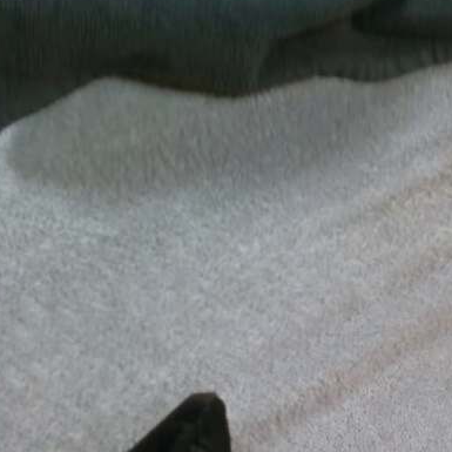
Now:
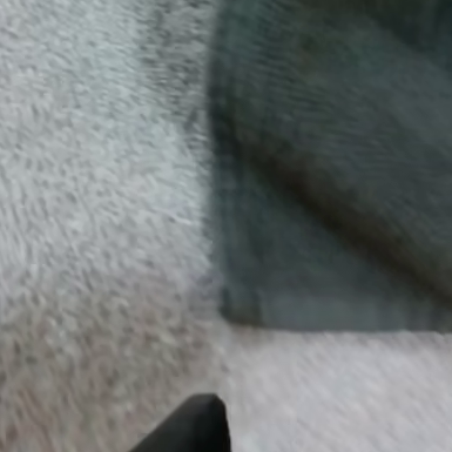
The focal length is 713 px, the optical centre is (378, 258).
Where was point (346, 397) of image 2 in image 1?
[233, 345]
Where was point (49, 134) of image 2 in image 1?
[27, 199]
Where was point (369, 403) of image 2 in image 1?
[251, 349]
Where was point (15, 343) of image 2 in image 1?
[10, 308]
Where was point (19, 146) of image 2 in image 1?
[10, 206]
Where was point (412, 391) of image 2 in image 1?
[285, 343]
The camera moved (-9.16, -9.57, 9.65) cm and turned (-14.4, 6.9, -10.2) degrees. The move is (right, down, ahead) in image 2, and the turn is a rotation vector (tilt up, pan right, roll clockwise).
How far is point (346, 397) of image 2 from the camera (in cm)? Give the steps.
In image 1: (233, 345)
Lens distortion: small
Corrected for the turn = (233, 345) rotated by (14.4, -6.9, 10.2) degrees = (142, 129)
Disparity in y = 129 − 397 = -268 px
Pixels from centre = 129 − 258 = -129 px
Depth = (focal length × move down − pixels from centre × move ahead) / disparity = (713 × (-9.57) − (-129) × 9.65) / (-268) = (-6823.41 − (-1244.85)) / (-268) = -5578.56 / (-268) = 20.8 cm
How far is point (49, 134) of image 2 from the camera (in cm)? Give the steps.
In image 1: (27, 199)
Lens distortion: small
Corrected for the turn = (27, 199) rotated by (14.4, -6.9, 10.2) degrees = (-81, -81)
Disparity in y = -81 − 134 = -215 px
Pixels from centre = -81 − 258 = -339 px
Depth = (focal length × move down − pixels from centre × move ahead) / disparity = (713 × (-9.57) − (-339) × 9.65) / (-215) = (-6823.41 − (-3271.35)) / (-215) = -3552.06 / (-215) = 16.5 cm
